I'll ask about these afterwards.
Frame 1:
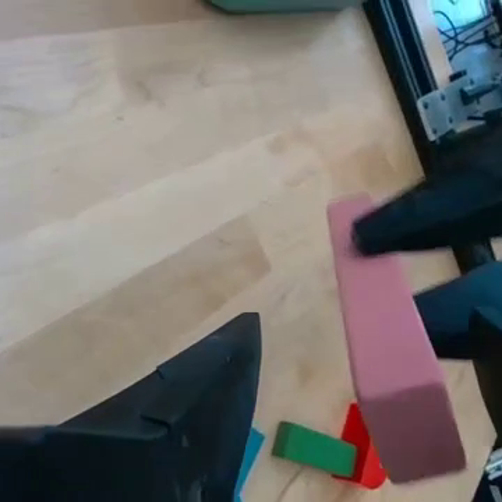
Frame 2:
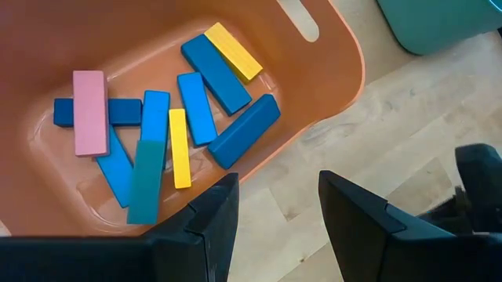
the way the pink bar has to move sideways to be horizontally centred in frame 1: left.
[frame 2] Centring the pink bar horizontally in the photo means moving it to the right.
